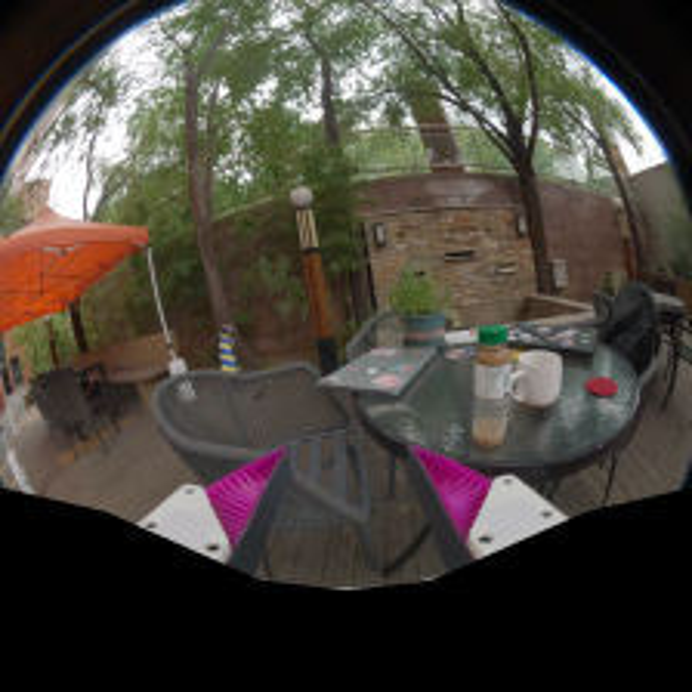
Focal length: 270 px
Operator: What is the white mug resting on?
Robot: The white mug is on the glass-topped table.
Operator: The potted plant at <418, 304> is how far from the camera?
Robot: 0.83 m
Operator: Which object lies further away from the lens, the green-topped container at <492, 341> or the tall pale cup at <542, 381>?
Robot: the tall pale cup
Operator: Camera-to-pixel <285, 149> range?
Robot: 2.65 m
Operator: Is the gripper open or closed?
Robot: It is open.
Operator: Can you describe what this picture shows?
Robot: A gripper with magenta fingers faces an outdoor patio with woven chairs, a table holding various items, trees, a wall and an orange canopy.
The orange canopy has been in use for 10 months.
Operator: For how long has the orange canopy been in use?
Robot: 10 months
